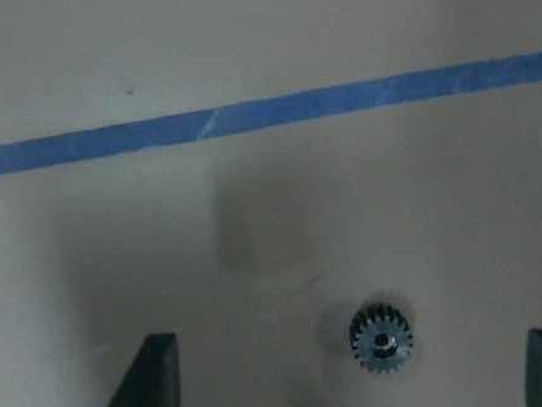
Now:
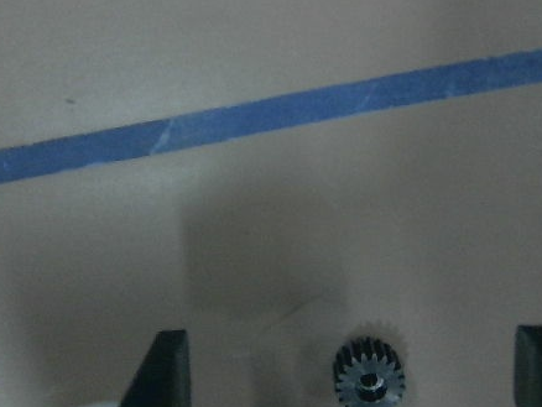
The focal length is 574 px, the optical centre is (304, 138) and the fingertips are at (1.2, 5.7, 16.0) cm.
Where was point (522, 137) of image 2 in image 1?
[518, 130]
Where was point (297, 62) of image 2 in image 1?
[325, 61]
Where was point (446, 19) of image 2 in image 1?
[453, 26]
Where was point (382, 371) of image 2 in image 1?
[394, 331]
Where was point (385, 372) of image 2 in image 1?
[396, 333]
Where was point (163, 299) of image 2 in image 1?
[202, 267]
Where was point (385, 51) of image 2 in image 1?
[401, 52]
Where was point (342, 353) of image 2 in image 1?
[358, 317]
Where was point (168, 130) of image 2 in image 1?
[213, 119]
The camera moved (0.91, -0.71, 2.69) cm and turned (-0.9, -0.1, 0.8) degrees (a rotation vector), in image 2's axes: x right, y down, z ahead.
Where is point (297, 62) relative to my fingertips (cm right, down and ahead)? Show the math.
Match in image 1: (325, 61)
Lens distortion: small
Without the rotation = (325, 61) rotated by (0.9, 0.1, -0.8) degrees = (325, 52)
Parallax in x = 325 - 297 = 28 px
Pixels from centre = 325 - 304 = 21 px
Depth = (focal length × move right - pixels from centre × move ahead) / parallax = (574 × 0.91 - 21 × 2.69) / 28 = (522.34 - 56.49) / 28 = 465.85 / 28 = 16.6 cm
Right of the camera = (x - centre x) × depth / focal length = (297 - 304) × 16.6 / 574 = -0.2 cm
Down from the camera = (y - centre y) × depth / focal length = (62 - 138) × 16.6 / 574 = -2.2 cm
From the fingertips = (right, down, depth) - fingertips = (-0.2, -2.2, 16.6) - (1.2, 5.7, 16.0) = (-1.4, -7.9, 0.6) cm
Between the fingers? no
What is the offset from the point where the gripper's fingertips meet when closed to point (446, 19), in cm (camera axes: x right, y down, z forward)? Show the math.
Match in image 1: (453, 26)
Lens distortion: small
Without the rotation = (453, 26) rotated by (0.9, 0.1, -0.8) degrees = (453, 14)
Parallax in x = 453 - 446 = 7 px, too small to triangulate
Estimated depth ≈ 16.9 cm
Right of the camera = (x - centre x) × depth / focal length = (446 - 304) × 16.9 / 574 = 4.2 cm
Down from the camera = (y - centre y) × depth / focal length = (19 - 138) × 16.9 / 574 = -3.5 cm
From the fingertips = (right, down, depth) - fingertips = (4.2, -3.5, 16.9) - (1.2, 5.7, 16.0) = (3.0, -9.2, 0.9) cm
Between the fingers? no
